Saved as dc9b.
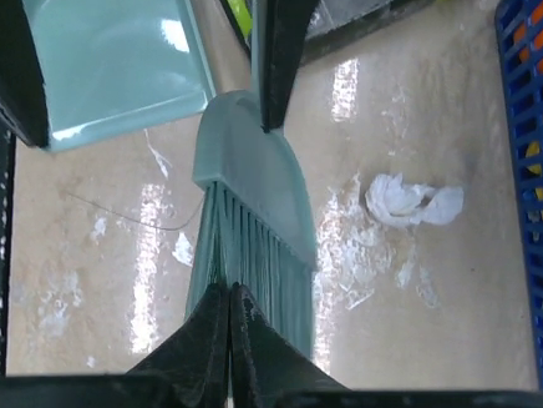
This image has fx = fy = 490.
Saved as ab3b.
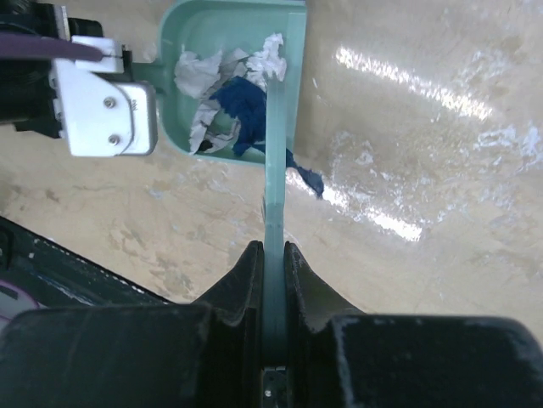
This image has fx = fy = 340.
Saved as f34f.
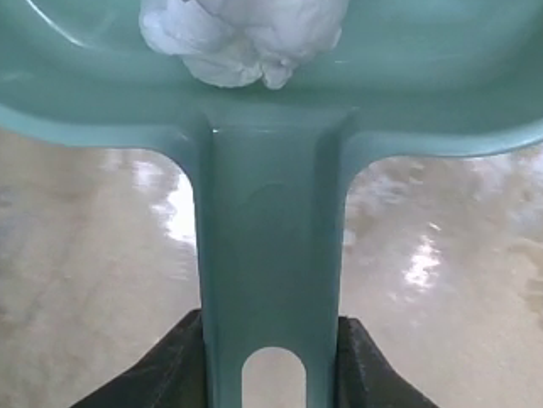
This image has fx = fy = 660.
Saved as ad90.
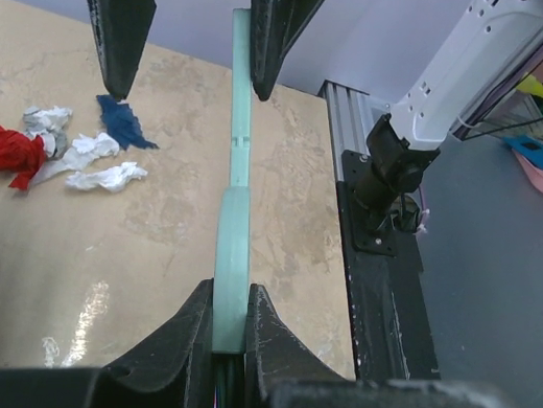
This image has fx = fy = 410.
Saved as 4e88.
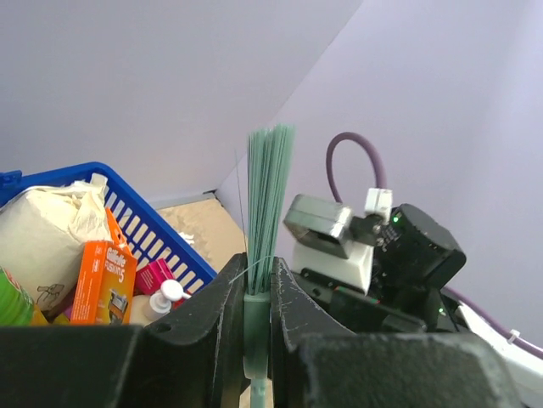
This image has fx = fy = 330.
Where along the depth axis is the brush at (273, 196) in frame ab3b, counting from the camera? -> Approx. 15.6 cm
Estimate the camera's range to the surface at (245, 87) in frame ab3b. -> Approx. 30.7 cm
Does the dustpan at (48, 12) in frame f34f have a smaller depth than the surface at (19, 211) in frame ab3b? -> Yes
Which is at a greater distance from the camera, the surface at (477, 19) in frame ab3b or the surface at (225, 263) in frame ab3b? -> The surface at (225, 263) in frame ab3b
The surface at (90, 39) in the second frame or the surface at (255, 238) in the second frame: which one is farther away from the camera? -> The surface at (255, 238) in the second frame
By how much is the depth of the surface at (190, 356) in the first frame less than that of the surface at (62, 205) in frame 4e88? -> 28.6 cm
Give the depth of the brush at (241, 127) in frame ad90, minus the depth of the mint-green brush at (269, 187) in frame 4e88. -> 4.6 cm
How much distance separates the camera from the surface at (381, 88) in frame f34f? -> Approx. 13.3 cm
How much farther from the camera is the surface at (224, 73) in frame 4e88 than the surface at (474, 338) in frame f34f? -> 43.6 cm
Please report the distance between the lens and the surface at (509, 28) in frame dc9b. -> Approx. 34.8 cm
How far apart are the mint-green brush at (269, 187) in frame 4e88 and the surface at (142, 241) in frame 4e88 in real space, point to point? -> Approx. 42.7 cm
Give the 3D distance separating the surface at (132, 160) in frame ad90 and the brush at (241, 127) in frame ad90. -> Approx. 41.9 cm
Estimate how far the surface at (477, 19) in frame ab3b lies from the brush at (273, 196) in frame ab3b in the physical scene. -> Approx. 25.6 cm
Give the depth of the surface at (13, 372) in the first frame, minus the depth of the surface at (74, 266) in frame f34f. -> 18.3 cm
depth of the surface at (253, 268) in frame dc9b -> Approx. 16.2 cm
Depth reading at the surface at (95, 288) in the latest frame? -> Approx. 34.8 cm
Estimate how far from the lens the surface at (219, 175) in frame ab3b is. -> Approx. 37.7 cm
